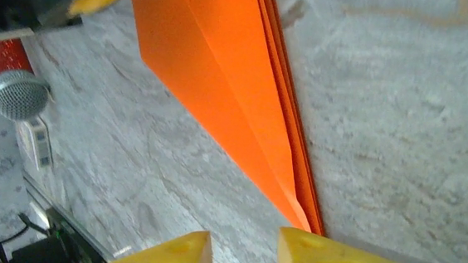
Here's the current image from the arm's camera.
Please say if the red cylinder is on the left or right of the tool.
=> Left.
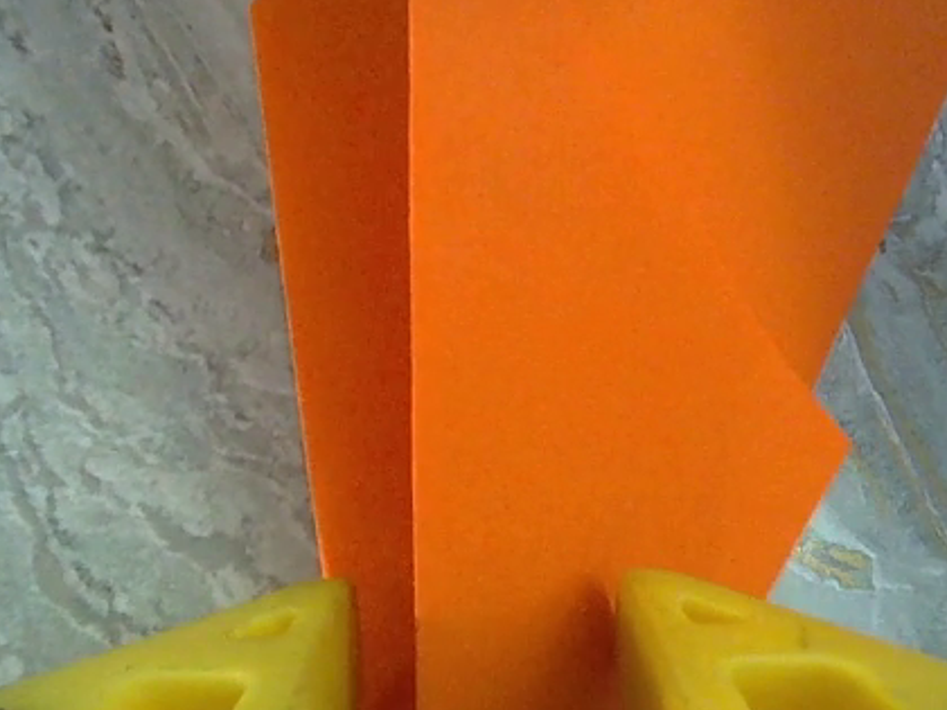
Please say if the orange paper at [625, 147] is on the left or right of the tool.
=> Right.
